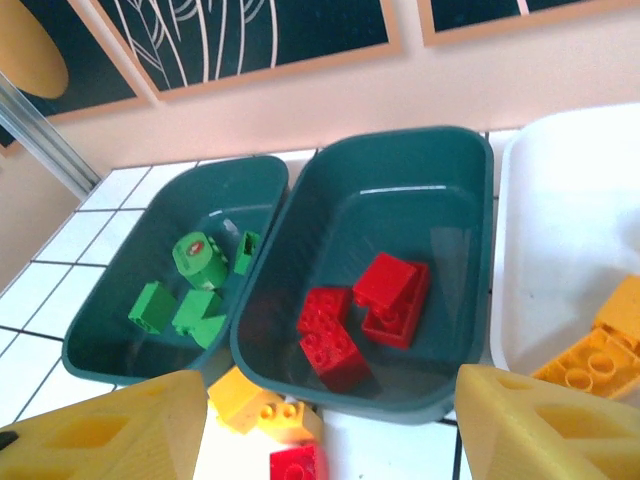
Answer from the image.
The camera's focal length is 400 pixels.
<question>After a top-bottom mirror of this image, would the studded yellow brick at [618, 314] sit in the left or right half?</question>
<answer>Right</answer>
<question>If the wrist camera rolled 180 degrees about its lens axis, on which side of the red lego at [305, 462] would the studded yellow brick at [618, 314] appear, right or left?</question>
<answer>Left</answer>
